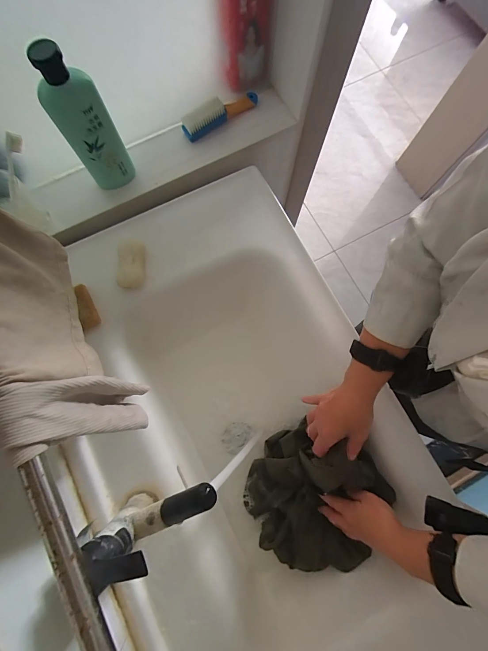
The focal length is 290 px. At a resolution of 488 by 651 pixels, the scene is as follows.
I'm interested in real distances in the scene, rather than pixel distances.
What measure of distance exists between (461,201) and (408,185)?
5.050 ft

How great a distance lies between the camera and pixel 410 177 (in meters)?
1.43

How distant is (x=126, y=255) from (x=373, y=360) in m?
0.42

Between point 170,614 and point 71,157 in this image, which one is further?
point 71,157

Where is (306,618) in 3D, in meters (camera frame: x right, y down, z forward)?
(0.096, 0.449, 0.451)

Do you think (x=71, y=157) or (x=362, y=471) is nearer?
(x=362, y=471)

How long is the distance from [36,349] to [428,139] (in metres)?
1.61

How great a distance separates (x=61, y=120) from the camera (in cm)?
39.5

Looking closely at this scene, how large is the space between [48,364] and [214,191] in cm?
40.4

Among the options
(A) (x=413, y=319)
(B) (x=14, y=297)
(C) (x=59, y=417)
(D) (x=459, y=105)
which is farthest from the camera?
(D) (x=459, y=105)

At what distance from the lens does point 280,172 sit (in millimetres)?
667

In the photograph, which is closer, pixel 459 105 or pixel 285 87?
pixel 285 87

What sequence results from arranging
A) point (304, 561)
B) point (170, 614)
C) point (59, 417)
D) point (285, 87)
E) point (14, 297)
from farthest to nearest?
point (285, 87)
point (304, 561)
point (170, 614)
point (14, 297)
point (59, 417)

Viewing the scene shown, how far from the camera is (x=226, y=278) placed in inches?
21.54

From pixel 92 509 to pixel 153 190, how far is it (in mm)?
523

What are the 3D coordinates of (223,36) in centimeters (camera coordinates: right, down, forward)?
(-3.2, -44.7, 45.3)

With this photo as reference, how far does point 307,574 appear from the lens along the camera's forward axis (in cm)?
49.8

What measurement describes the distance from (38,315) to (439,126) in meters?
1.57

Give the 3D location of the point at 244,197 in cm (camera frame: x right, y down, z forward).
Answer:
(0.0, -23.2, 53.1)

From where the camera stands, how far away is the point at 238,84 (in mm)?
552

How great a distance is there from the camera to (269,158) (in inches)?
24.19

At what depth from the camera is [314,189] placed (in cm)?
144.0

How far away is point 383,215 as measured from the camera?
1482 millimetres
